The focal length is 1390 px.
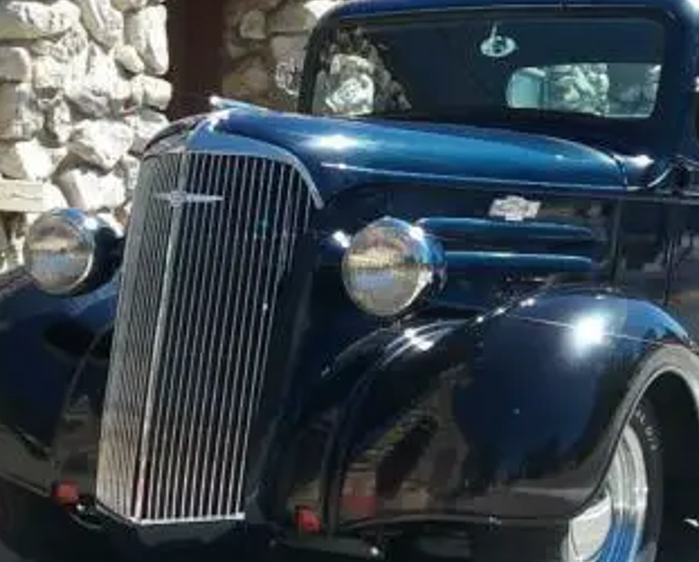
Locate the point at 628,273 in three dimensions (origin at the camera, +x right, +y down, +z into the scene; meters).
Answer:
(0.88, -0.02, 4.35)

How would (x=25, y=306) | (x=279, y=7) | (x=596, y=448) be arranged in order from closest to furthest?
(x=596, y=448), (x=25, y=306), (x=279, y=7)

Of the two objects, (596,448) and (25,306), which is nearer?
(596,448)

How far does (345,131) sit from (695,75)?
1524 millimetres

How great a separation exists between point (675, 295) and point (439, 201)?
1125 mm

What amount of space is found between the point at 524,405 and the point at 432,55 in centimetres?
211

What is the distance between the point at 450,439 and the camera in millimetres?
3325

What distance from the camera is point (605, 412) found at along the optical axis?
345cm

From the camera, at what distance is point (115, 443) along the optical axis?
3633mm

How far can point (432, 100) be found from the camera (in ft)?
16.6

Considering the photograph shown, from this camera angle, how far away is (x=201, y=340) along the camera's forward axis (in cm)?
359

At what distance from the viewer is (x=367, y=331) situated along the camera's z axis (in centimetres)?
364

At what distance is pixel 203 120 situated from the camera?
12.3 ft

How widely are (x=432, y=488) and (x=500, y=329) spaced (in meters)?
0.46

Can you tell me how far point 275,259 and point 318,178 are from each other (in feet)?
0.80

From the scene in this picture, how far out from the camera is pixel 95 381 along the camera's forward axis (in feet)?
12.7

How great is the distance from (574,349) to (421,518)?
22.8 inches

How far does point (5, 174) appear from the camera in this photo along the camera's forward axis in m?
7.37

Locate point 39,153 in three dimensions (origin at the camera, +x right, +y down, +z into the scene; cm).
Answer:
(-165, -68, 750)

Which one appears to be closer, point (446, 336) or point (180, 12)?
point (446, 336)

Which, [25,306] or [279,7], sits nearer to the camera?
[25,306]

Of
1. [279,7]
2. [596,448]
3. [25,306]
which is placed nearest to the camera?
[596,448]

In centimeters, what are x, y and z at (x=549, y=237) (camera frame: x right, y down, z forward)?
(59, -13, 409)
